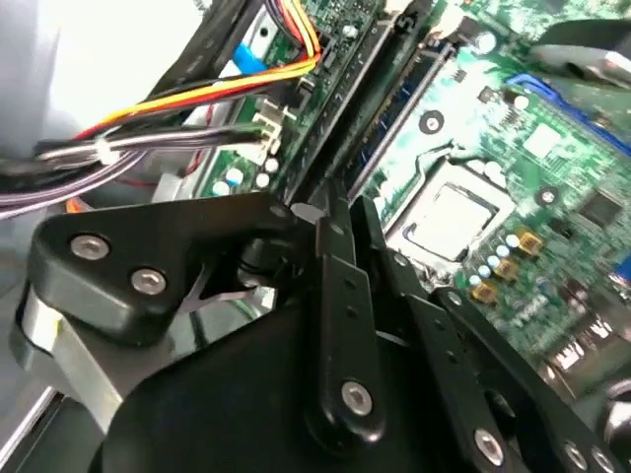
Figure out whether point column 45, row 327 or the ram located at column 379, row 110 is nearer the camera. point column 45, row 327
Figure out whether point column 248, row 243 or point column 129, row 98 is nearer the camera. point column 248, row 243
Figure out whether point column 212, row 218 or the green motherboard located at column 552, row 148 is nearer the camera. point column 212, row 218
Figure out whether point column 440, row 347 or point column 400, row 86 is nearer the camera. point column 440, row 347
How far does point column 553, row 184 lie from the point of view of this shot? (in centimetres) 19.7 cm
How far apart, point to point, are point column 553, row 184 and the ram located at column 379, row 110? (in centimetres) 10.0 cm
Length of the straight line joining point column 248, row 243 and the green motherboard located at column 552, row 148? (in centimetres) 16.2 cm
